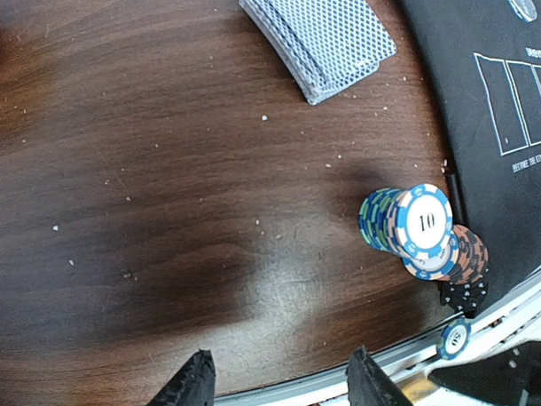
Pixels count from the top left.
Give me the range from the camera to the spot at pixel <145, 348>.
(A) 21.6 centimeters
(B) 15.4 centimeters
B
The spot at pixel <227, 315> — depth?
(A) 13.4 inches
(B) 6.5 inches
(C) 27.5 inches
B
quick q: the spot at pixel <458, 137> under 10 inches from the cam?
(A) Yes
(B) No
A
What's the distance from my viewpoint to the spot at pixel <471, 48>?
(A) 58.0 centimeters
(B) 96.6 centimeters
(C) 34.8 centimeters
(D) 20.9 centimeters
D
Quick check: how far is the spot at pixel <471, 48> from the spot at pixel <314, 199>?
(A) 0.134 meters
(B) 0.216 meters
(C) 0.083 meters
B
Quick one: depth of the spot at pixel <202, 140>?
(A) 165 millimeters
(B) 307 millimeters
A
